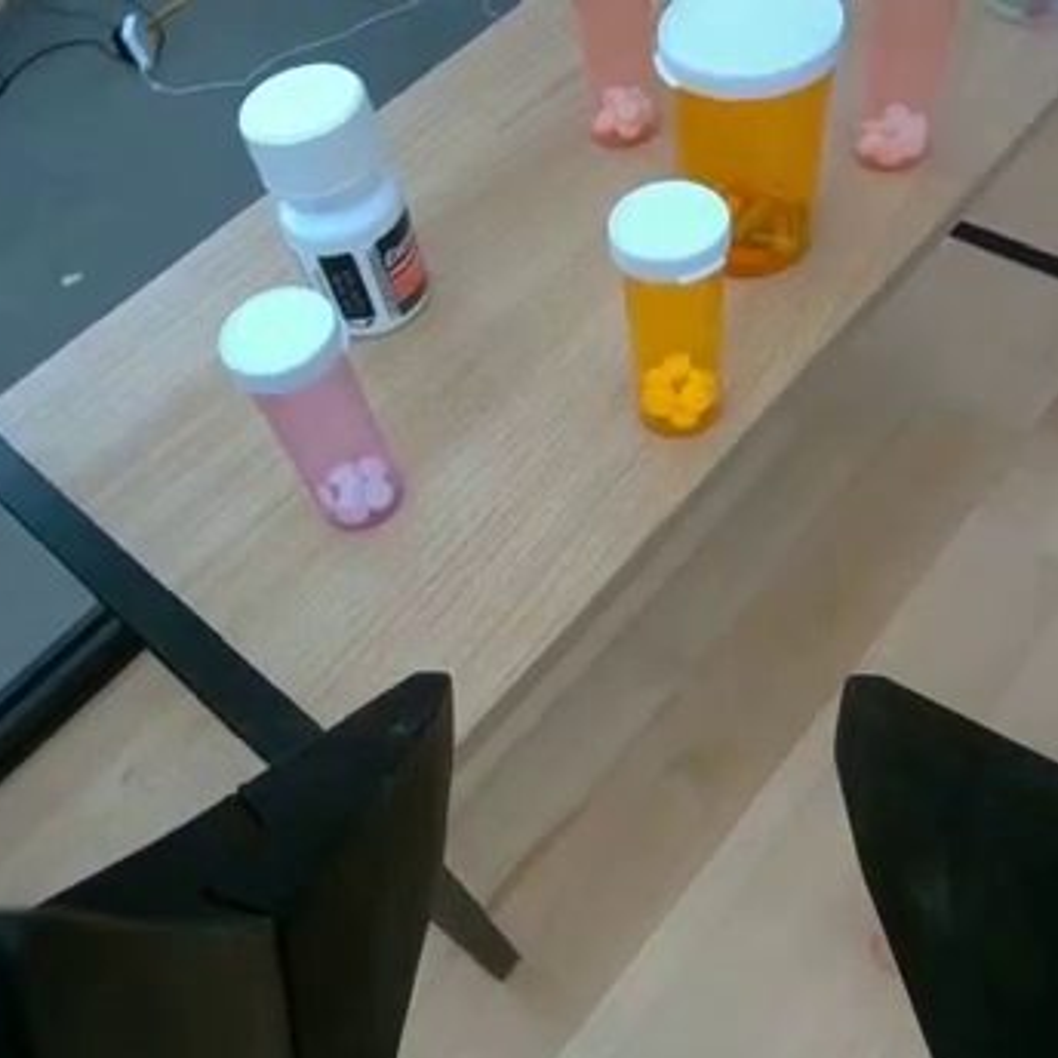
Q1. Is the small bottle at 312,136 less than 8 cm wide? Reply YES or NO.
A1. YES

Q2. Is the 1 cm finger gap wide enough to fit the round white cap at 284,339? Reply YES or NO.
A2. NO

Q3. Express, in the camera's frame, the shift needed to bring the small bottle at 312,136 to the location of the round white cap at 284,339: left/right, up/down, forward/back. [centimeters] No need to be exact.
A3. left: 0 cm, down: 6 cm and back: 2 cm

